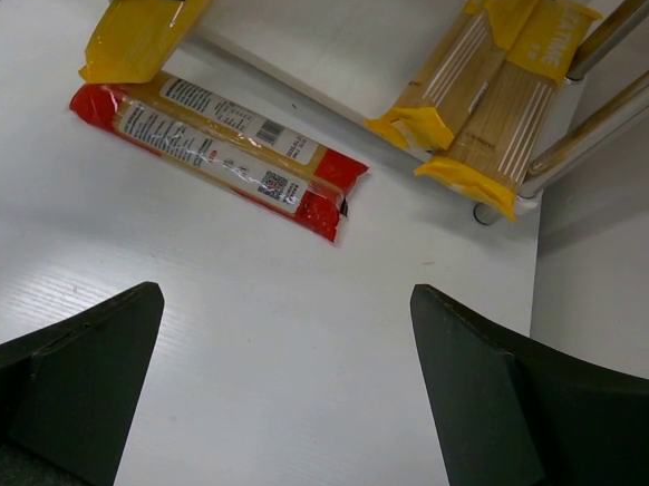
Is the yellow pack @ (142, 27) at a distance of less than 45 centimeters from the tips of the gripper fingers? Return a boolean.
true
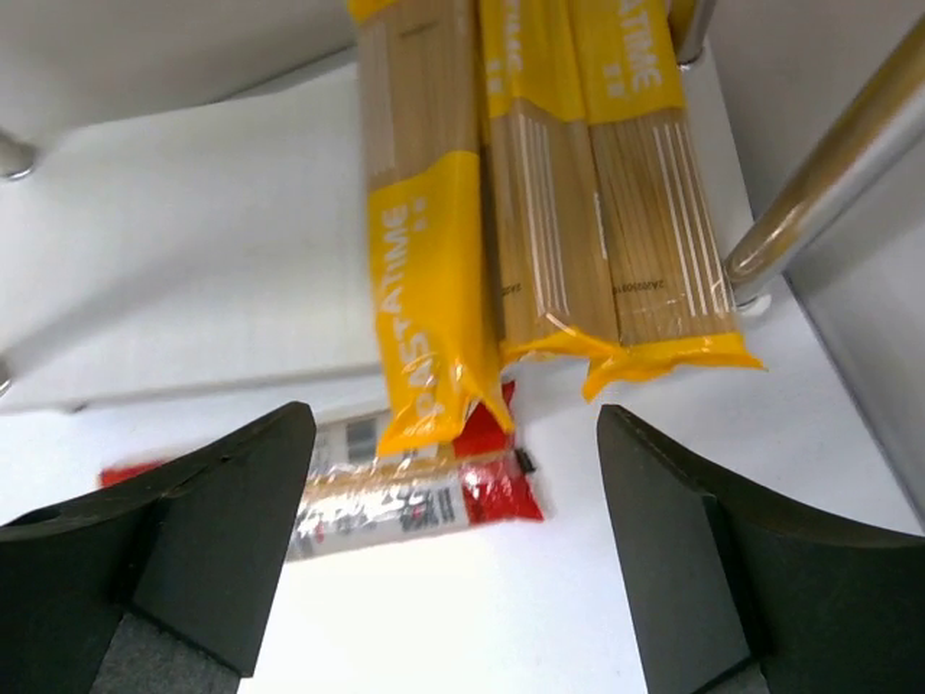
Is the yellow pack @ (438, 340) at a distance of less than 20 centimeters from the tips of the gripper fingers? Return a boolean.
true
